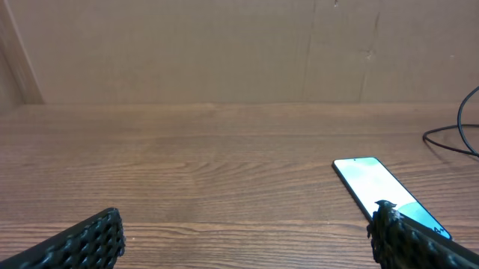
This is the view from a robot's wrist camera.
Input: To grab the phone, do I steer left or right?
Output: Right.
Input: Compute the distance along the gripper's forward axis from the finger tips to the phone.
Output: ~20.6 cm.
